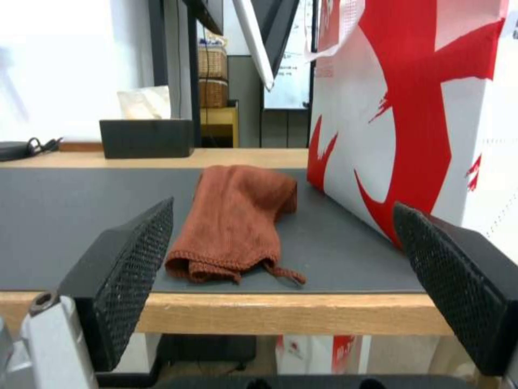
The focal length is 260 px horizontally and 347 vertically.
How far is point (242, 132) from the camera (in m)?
2.922
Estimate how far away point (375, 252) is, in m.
0.277
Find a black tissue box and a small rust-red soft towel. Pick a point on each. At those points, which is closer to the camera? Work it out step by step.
Black tissue box: at (145, 137), depth ≈ 69.2 cm
Small rust-red soft towel: at (237, 221), depth ≈ 26.1 cm
Compare the depths: 26.1 < 69.2
Answer: small rust-red soft towel
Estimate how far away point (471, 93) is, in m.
0.206
